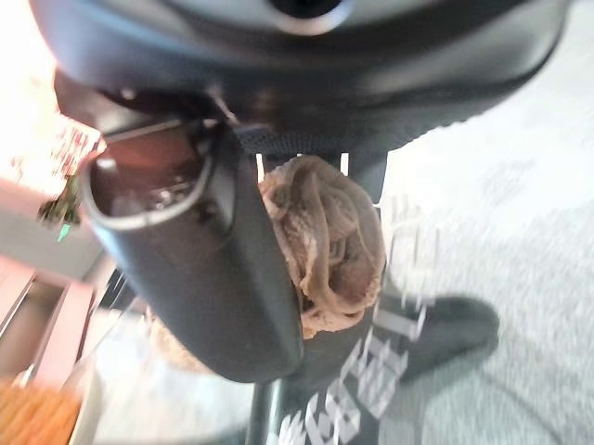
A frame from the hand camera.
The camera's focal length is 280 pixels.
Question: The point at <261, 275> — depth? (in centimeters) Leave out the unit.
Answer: 7.2

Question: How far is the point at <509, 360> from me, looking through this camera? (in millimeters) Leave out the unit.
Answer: 359

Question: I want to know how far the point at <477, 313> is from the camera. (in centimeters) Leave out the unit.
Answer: 36.6

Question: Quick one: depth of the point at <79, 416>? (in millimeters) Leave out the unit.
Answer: 300

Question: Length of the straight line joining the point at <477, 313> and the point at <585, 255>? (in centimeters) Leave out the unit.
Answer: 15.6

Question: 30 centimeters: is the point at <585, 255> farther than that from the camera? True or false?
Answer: true

